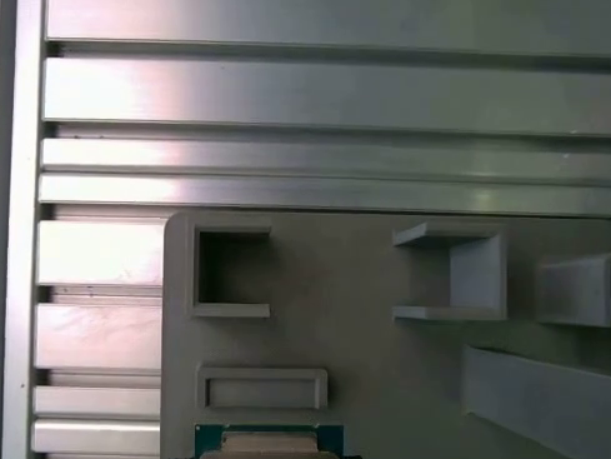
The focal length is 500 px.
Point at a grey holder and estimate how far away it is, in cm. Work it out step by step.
Position in the image: (477, 245)
Opposite edges: (449, 221), (449, 319)
Size in pixels = 319 - 221 = 98 px
Real size ~ 3.8 cm
Distance = focal length * real size / size in pixels = 500 * 3.8 / 98 = 19.4 cm
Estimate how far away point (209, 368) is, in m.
0.219
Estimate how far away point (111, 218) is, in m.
0.241
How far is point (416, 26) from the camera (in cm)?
24.1
